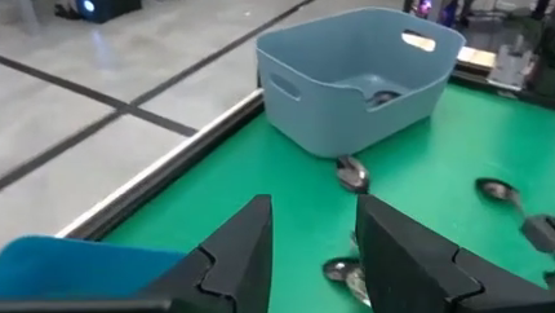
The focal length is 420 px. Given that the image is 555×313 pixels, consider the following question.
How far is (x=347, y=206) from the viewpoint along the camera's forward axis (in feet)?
1.54

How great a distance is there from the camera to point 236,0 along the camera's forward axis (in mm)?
3525

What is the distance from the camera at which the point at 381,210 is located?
9.6 centimetres

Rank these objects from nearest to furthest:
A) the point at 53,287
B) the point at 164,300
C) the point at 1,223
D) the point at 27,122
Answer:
the point at 164,300
the point at 53,287
the point at 1,223
the point at 27,122

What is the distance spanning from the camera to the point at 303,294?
0.38 metres

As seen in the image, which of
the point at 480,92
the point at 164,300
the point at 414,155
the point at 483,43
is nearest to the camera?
the point at 164,300

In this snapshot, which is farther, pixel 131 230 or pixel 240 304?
pixel 131 230

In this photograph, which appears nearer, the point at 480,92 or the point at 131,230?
the point at 131,230

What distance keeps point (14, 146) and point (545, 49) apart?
2044 mm

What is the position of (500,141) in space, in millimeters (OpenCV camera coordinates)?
(308, -21, 574)

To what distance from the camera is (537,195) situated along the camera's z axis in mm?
489

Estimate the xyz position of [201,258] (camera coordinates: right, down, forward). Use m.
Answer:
(-0.013, 0.017, 0.072)

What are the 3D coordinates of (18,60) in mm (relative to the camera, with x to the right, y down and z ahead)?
(-1628, -605, 2584)

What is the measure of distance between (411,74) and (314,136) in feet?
0.80

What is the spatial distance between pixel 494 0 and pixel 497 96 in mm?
2639

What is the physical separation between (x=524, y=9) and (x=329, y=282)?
316.9 cm

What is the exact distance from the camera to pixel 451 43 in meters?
0.58

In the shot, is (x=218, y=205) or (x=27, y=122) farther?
(x=27, y=122)

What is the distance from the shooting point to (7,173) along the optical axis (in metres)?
1.73

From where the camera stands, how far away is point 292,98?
0.50 m

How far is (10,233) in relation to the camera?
58.60 inches

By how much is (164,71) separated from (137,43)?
1.640 ft

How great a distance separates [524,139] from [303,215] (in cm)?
35.1
